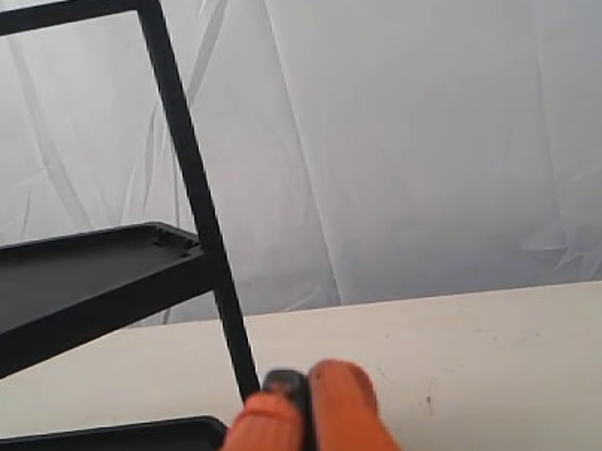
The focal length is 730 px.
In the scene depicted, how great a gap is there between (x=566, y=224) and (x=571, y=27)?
182 millimetres

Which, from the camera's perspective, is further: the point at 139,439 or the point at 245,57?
the point at 245,57

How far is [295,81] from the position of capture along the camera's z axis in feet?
2.357

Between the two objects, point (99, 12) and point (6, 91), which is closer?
point (99, 12)

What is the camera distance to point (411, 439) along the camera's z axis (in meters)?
0.501

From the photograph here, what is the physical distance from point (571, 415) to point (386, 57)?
1.187ft

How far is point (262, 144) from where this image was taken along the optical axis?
2.458 feet

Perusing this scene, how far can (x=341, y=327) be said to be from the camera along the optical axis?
68.6cm

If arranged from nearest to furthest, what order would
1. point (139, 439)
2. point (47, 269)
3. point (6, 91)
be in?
1. point (47, 269)
2. point (139, 439)
3. point (6, 91)

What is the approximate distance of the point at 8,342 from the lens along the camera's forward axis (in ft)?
1.163

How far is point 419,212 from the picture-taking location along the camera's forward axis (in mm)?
729

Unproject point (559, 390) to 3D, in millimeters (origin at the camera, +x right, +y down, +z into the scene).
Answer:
(181, 116, 515)

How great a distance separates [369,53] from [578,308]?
296 millimetres

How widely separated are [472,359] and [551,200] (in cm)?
20.1

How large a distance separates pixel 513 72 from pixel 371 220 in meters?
0.197

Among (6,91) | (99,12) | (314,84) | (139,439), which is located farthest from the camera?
(6,91)

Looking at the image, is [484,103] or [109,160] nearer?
[484,103]

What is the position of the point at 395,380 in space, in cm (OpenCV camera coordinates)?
(7.4, 12.1, 57.7)

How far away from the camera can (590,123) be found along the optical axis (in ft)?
2.180

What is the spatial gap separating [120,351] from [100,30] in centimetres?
32.7

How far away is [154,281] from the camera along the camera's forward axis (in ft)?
1.287

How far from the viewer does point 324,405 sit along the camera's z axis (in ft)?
0.325

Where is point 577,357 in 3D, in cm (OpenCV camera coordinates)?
(20.7, 9.9, 55.0)
